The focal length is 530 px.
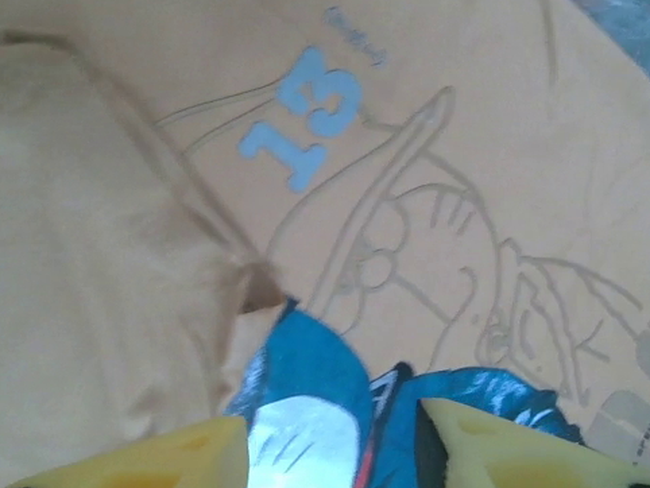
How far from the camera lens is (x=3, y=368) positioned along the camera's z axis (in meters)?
0.158

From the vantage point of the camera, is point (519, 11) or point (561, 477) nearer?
point (561, 477)

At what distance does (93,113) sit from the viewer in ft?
0.504

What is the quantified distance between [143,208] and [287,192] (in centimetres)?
4.8

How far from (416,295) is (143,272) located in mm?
105

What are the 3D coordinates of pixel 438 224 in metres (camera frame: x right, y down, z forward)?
(0.045, -0.008, 0.211)

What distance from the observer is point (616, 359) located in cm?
27.3

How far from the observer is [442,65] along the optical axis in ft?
0.644

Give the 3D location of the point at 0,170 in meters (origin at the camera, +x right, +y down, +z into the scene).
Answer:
(-0.091, -0.021, 0.147)

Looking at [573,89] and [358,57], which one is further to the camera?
[573,89]

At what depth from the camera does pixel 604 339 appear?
0.872ft

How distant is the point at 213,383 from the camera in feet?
0.612

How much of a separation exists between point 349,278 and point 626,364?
0.175 m

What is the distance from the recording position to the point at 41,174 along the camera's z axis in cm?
15.1

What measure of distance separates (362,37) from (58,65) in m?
0.097

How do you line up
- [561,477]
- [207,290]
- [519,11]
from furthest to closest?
[519,11] > [207,290] > [561,477]

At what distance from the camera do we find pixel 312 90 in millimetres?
178

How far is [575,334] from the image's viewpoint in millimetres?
256

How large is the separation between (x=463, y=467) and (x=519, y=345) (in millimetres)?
193

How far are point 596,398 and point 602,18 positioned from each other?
184mm

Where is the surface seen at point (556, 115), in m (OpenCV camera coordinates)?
(0.098, -0.055, 0.223)

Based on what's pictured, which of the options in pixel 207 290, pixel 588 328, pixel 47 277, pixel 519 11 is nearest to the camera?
pixel 47 277

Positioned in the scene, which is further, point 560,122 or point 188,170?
point 560,122
